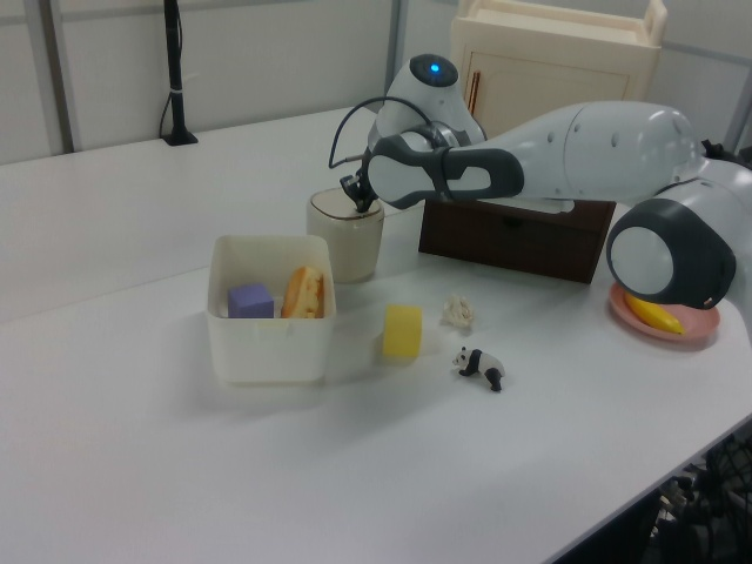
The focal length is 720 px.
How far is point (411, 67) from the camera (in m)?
0.97
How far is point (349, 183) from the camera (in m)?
1.18
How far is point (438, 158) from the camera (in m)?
0.88
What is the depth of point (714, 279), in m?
0.65
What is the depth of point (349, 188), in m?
1.18
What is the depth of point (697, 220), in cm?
65.8
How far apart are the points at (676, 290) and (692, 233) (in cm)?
5.5
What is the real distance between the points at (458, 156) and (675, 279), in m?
0.30
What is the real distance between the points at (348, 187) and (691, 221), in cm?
62.4
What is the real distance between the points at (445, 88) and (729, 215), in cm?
42.4
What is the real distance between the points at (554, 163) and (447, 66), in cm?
27.0
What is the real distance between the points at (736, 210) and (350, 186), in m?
0.64
